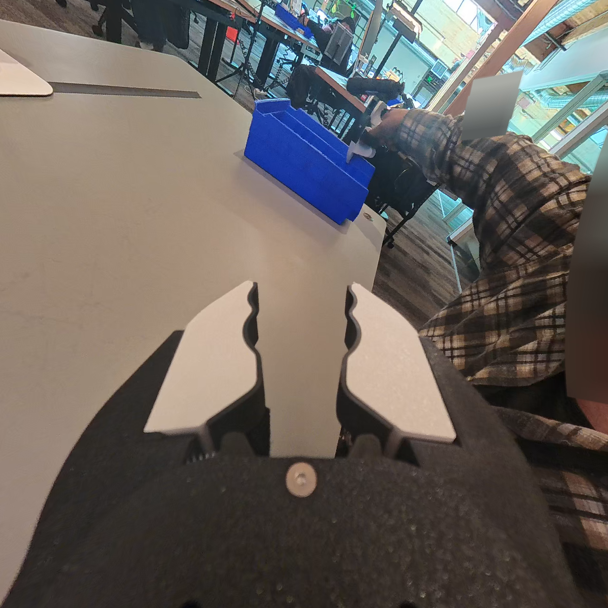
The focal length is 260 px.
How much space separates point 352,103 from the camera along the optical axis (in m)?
1.529

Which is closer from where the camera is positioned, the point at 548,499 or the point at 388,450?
the point at 388,450

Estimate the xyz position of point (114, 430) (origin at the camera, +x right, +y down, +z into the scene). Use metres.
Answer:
(-0.045, 0.030, 0.060)

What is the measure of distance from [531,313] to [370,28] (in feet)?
7.518

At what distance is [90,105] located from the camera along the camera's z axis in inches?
15.45

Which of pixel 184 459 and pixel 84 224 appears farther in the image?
pixel 84 224

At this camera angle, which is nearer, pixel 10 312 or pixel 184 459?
pixel 184 459

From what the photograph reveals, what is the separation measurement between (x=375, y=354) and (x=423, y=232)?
4.103m

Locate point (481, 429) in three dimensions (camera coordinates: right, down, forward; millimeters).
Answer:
(43, 31, 62)

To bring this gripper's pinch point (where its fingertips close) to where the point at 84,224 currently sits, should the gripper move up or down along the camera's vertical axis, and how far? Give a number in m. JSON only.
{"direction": "up", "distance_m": 0.075}

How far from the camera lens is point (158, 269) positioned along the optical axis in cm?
28.7

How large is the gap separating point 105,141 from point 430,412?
0.508m

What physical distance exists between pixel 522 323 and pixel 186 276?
424mm

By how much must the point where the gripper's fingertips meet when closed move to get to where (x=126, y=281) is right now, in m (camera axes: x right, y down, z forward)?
(-0.180, -0.013, 0.117)

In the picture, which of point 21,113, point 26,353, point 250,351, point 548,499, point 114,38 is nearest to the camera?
point 250,351

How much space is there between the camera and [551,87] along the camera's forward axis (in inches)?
161.63

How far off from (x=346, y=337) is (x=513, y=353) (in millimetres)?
295

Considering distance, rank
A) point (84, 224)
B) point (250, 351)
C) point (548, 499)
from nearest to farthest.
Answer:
point (250, 351) → point (548, 499) → point (84, 224)

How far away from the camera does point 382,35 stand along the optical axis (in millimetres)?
3406

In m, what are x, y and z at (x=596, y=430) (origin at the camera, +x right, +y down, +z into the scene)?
(0.261, 0.112, 0.227)

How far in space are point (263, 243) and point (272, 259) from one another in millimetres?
37

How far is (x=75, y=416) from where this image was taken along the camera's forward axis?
7.20 inches

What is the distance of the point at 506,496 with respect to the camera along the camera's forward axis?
5.1cm

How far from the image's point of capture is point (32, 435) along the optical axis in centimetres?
16.8

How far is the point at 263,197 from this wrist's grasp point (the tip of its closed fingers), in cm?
41.2

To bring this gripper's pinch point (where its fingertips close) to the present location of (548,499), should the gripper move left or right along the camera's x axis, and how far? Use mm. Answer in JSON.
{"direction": "right", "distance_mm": 209}

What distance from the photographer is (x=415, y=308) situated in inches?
86.21
